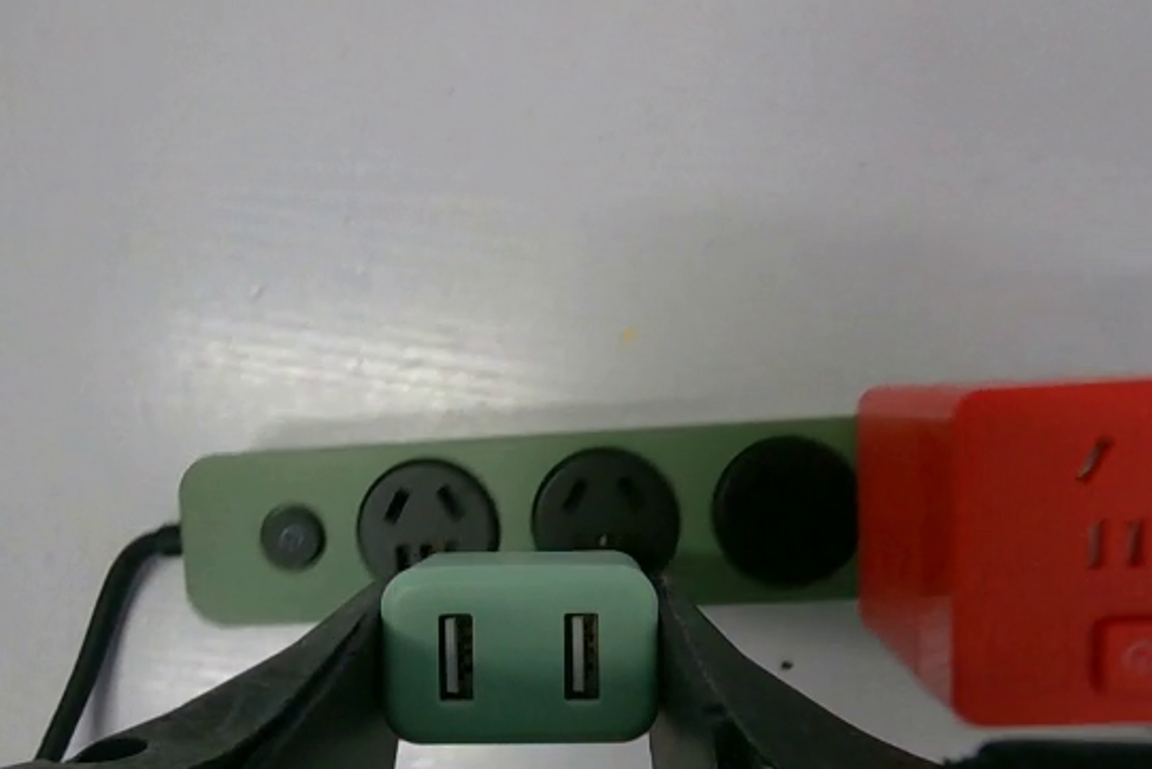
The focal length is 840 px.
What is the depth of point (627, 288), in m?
0.232
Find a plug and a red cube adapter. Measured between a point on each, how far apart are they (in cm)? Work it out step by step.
Plug: pixel (507, 646), depth ~ 12.3 cm
Red cube adapter: pixel (1042, 518), depth ~ 13.8 cm
Gap across the image ~ 9.0 cm
Depth gap = 13.8 - 12.3 = 1.5 cm
Straight-line distance = sqrt(gap across the image**2 + depth gap**2) = sqrt(9.0**2 + 1.5**2) = 9.1 cm
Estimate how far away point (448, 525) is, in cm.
20.9
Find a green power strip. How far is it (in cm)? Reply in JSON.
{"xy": [233, 491], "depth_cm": 21.5}
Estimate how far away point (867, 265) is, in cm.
22.6
